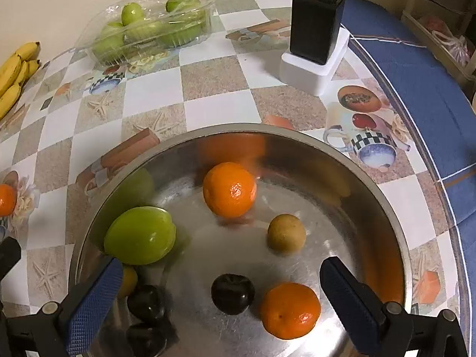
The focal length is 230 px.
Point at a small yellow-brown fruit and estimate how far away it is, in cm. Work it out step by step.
Pixel: (286, 233)
Endpoints: (283, 254), (290, 214)
Size in pixels = √((290 − 283)² + (254 − 214)²) = 41 px
Real size ≈ 2.6 cm
Depth = focal length × real size / size in pixels = 230 × 2.6 / 41 = 14.6 cm
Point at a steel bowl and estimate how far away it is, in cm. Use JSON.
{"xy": [385, 206], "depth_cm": 12.3}
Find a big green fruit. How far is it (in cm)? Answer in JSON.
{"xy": [139, 235], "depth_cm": 14.0}
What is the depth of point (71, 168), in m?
0.205
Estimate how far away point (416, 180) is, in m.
0.155
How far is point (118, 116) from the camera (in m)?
0.219
